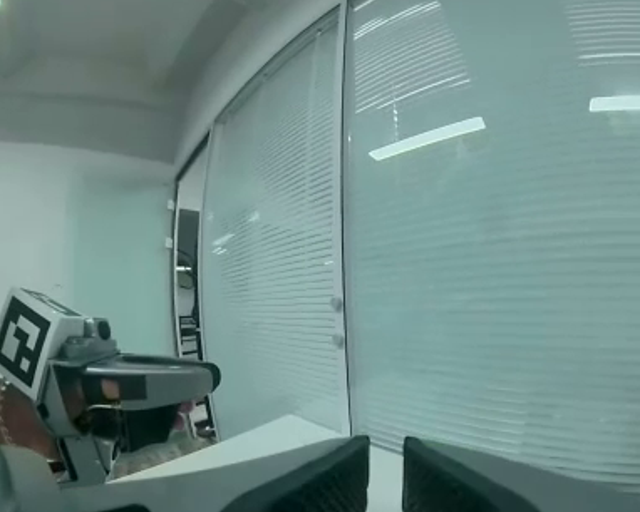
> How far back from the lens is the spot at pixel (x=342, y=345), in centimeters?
It's roughly 63.3 centimeters from the lens.
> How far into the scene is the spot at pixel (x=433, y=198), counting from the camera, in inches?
Depth: 20.3 inches.
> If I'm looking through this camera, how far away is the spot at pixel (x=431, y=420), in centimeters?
43.2 centimeters or so.
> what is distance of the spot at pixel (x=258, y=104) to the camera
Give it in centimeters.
123.0 centimeters or so.
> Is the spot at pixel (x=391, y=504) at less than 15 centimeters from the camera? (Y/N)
N.
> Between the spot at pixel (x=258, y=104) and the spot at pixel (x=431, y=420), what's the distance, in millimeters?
It's about 1461 millimeters.
